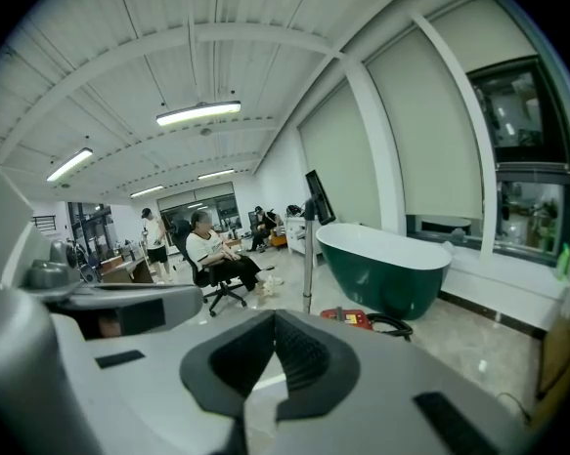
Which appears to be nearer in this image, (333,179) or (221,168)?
(333,179)

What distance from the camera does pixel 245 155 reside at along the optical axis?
4.253 meters

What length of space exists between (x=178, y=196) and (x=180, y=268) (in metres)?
2.425

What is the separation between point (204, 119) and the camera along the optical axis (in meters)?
2.107

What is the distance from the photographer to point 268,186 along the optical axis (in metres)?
4.667

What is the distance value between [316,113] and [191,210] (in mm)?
4442

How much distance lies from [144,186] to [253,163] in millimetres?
3681

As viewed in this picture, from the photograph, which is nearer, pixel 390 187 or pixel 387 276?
pixel 387 276

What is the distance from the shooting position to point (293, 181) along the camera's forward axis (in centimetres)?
313.5

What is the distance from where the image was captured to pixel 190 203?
4.322m

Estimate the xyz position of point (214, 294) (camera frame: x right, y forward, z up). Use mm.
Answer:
(-908, 1676, -864)

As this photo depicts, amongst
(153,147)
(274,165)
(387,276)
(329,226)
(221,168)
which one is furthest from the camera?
(221,168)

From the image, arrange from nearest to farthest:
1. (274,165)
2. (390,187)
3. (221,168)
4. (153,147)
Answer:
(390,187) < (153,147) < (274,165) < (221,168)

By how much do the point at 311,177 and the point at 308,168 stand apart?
2489 millimetres

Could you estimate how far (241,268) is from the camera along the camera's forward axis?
4.904 ft

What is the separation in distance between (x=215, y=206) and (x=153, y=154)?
2408 millimetres

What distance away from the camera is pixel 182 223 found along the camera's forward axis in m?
1.387

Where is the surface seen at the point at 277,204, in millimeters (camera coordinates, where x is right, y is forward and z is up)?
(-228, 4322, 680)

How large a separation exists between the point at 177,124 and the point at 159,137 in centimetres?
46.9

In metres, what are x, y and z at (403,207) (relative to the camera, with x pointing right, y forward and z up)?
(1.256, 1.339, 0.225)

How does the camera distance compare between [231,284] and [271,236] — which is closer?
[231,284]

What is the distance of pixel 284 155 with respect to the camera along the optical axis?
10.680ft

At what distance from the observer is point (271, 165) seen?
406.4 centimetres
